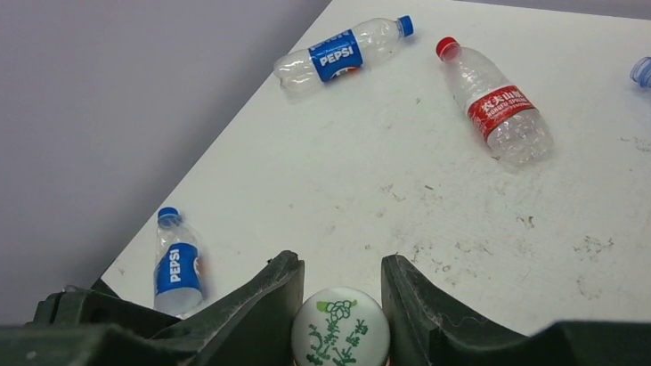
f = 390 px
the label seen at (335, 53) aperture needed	7.3 cm.
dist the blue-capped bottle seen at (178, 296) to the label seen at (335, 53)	42.4 cm.
